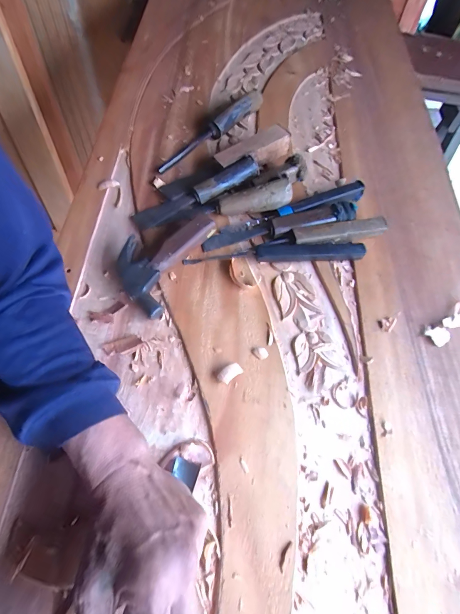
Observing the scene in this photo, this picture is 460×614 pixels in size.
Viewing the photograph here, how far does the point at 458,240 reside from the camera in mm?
458

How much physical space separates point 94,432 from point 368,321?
1.093 feet

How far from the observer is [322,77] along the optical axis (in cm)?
61.8

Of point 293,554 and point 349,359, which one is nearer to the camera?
point 293,554

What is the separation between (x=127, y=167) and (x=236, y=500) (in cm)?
48.1

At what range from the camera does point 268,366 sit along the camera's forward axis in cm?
37.1

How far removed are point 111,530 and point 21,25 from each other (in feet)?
3.951

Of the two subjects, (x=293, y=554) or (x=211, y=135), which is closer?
(x=293, y=554)

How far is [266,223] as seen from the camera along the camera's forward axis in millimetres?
448

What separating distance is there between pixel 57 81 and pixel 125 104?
689 mm

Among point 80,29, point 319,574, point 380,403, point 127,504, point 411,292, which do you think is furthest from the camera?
point 80,29

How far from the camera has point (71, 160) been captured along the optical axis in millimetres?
1106

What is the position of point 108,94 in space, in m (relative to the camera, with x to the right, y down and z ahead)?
(-0.399, -0.698, 1.035)

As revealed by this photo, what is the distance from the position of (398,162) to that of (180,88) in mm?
406

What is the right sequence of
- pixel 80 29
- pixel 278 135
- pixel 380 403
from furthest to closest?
pixel 80 29 > pixel 278 135 > pixel 380 403

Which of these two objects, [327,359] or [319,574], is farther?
[327,359]

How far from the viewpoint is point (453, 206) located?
0.476m

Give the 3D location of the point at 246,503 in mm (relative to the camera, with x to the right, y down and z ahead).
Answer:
(16, 192, 308)

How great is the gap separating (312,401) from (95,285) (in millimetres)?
301

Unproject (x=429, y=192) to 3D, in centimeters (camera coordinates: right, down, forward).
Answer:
(30.7, -17.6, 48.4)

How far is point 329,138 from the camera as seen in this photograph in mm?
547

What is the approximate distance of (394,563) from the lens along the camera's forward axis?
293 mm

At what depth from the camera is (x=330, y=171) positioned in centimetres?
51.8
